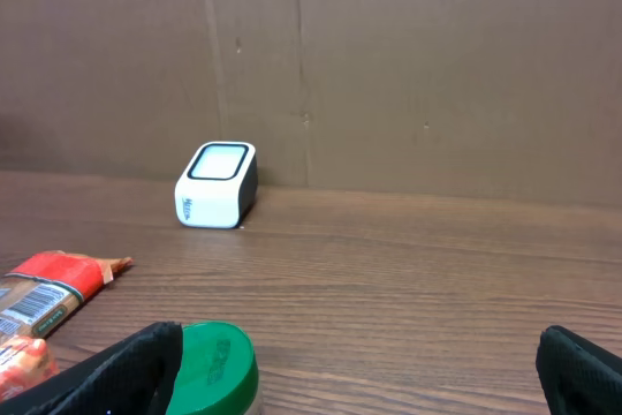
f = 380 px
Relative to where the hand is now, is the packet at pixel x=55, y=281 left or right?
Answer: left
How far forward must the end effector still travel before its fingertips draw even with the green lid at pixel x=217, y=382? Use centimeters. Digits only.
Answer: 7.0
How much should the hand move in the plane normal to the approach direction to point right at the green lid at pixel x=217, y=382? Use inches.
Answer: left: 3.0, then down: 3.8
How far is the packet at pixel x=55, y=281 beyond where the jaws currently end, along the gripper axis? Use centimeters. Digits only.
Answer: 22.2
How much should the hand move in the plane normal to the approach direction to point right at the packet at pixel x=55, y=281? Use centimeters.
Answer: left: 29.7, then down: 14.5
